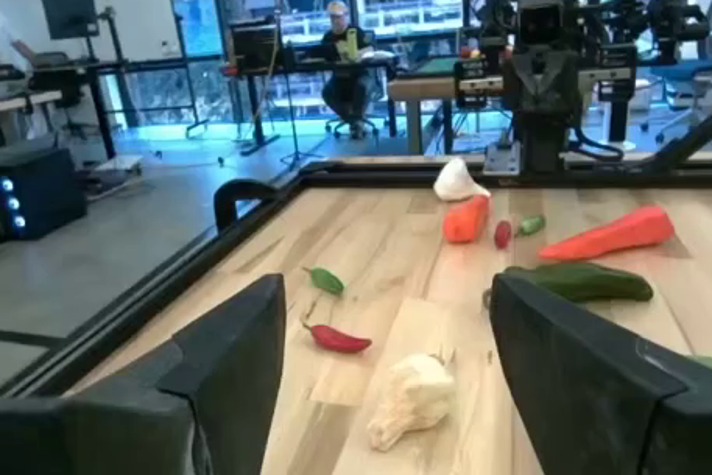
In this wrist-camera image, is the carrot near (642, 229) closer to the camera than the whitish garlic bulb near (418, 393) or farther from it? Farther.
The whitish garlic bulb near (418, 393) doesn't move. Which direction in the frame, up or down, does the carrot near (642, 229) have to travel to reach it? Down.
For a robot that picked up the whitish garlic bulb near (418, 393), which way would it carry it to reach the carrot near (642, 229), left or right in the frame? Right.
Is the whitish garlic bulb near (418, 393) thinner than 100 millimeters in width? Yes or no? Yes.
